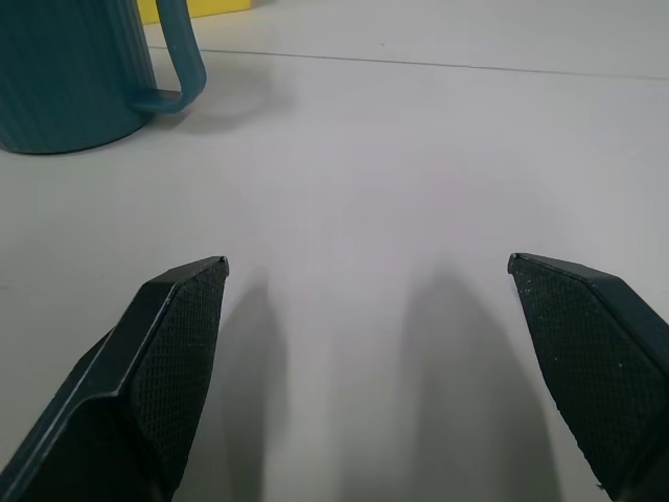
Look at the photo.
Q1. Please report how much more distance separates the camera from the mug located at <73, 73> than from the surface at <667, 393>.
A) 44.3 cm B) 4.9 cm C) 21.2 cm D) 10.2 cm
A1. D) 10.2 cm

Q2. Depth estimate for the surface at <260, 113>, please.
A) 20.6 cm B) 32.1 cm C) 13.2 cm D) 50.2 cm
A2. A) 20.6 cm

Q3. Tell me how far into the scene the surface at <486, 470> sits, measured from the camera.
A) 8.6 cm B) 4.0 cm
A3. A) 8.6 cm

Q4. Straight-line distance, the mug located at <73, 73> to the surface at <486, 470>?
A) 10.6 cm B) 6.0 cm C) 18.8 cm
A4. C) 18.8 cm

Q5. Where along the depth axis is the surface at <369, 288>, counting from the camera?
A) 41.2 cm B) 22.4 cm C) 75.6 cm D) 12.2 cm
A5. D) 12.2 cm

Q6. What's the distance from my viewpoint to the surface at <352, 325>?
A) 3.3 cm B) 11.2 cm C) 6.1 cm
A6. B) 11.2 cm

